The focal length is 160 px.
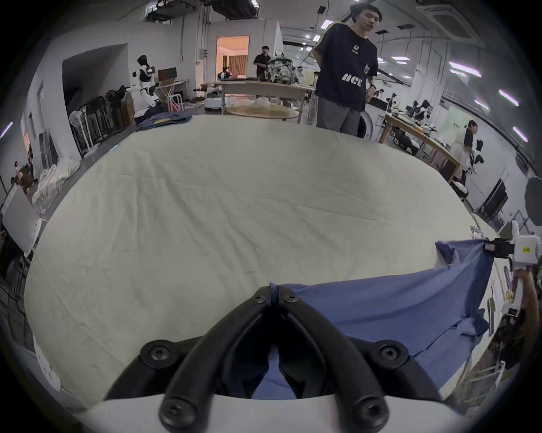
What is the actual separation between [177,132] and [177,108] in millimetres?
3838

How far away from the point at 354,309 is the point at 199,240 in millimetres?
240

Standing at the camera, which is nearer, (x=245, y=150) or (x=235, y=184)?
(x=235, y=184)

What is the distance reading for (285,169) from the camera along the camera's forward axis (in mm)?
399

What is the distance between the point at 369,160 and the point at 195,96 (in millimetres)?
5398

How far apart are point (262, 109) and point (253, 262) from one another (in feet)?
5.436

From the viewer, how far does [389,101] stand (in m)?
3.854

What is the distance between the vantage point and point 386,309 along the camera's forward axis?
5.92 inches

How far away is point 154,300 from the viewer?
0.165m

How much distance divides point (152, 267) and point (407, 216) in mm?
592

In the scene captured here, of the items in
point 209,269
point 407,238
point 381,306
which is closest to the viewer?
point 381,306

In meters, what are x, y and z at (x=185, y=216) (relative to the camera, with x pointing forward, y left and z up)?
(0.262, 0.153, 0.000)

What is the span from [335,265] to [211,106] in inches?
150.70

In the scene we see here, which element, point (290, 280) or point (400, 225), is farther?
point (400, 225)

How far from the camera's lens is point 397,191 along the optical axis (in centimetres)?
42.5

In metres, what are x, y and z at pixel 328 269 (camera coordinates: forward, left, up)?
(0.238, -0.091, -0.084)

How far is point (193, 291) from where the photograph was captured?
18.7 centimetres

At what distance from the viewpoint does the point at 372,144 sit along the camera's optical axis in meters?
0.708

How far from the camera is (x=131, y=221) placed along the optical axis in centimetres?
23.5

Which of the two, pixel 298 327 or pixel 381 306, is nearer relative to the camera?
pixel 298 327

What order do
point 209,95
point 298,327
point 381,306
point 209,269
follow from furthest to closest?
point 209,95 > point 209,269 > point 381,306 > point 298,327

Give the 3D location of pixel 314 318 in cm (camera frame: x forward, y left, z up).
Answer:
(7.0, -2.2, -5.2)

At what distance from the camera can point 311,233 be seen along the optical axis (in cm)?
27.8
